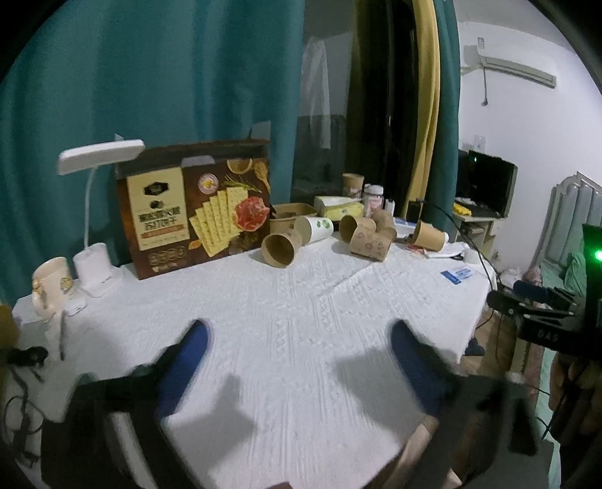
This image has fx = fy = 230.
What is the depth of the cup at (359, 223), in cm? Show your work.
Real size ≈ 9.4 cm
Edge pixels: (339, 232), (371, 218)
Size in the image = √((371 − 339)² + (232 − 218)²) = 35 px
Distance = focal length × real size / size in the image = 230 × 9.4 / 35 = 61.8 cm
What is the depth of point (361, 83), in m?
1.02
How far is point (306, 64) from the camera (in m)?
1.17
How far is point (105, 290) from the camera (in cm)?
34.2
